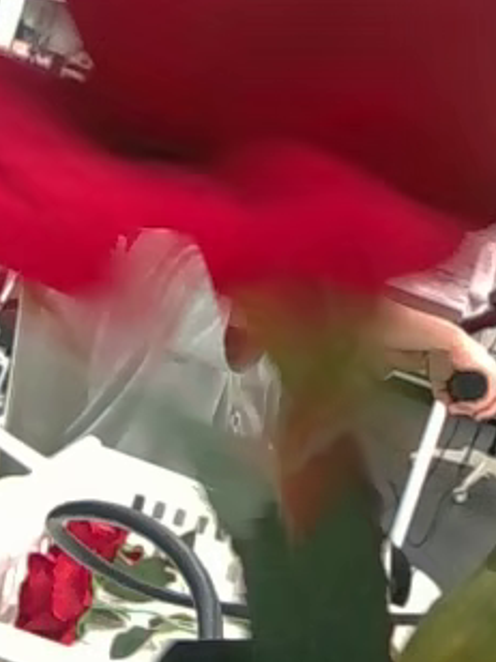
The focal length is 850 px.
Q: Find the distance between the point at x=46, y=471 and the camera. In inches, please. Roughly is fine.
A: I'd say 34 inches.
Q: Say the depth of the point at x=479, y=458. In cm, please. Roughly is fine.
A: That's 450 centimeters.
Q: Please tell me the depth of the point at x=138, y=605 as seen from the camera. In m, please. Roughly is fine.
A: Estimated at 0.89 meters.
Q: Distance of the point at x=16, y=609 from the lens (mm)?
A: 825 millimeters, roughly.
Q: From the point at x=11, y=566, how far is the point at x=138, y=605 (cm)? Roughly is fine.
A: Straight line: 14 centimeters.
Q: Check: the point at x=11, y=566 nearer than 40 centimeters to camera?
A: No
